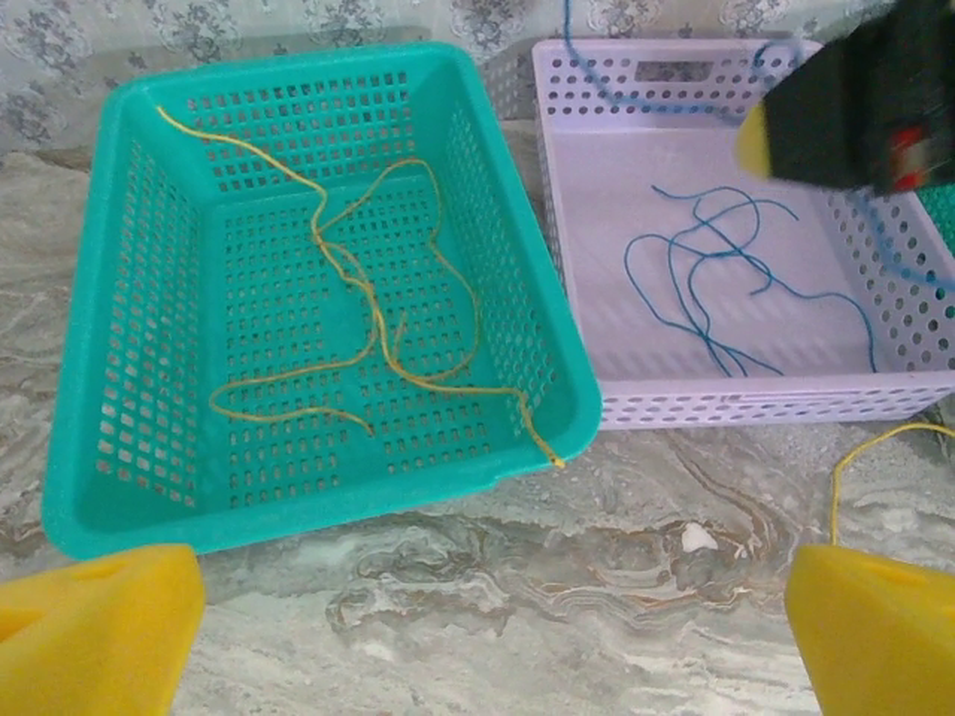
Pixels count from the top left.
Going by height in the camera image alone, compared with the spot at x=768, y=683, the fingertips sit higher.
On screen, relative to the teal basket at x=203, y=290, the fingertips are lower.
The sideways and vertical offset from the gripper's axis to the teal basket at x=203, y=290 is 8.5 in to the left and 2.8 in down.
